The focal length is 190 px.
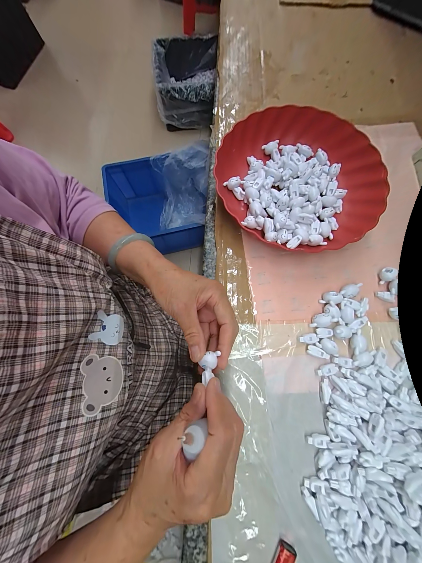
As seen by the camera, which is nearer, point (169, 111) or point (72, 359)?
point (72, 359)

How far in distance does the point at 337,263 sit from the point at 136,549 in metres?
0.380

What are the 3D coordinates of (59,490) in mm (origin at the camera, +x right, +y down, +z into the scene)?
(-117, 162, 149)

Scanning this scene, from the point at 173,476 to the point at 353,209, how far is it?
401 millimetres

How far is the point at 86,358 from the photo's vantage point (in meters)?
0.184

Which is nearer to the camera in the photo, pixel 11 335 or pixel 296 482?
pixel 11 335

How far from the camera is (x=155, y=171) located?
3.309 ft

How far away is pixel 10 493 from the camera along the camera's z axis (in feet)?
0.433

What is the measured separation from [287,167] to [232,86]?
0.827 feet

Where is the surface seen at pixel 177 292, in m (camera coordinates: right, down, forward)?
(-0.034, 0.012, 0.202)

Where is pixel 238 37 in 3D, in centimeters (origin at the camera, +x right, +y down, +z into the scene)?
(6.5, -56.8, 44.5)

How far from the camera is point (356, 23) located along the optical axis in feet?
1.473

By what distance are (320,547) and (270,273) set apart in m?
0.317

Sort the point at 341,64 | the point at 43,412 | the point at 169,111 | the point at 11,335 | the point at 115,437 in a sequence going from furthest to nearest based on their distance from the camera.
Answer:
1. the point at 169,111
2. the point at 341,64
3. the point at 115,437
4. the point at 43,412
5. the point at 11,335

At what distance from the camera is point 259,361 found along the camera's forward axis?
10.19 inches

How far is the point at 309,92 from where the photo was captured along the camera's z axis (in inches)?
16.01

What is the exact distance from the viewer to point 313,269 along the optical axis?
11.53 inches

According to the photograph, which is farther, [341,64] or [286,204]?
[341,64]

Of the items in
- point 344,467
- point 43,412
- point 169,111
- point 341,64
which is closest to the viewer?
point 43,412

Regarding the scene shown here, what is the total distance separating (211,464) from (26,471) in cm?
13.5

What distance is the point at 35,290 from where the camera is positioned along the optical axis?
14.9cm

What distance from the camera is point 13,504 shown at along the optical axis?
13.1 centimetres

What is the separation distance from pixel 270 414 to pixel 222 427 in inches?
5.14
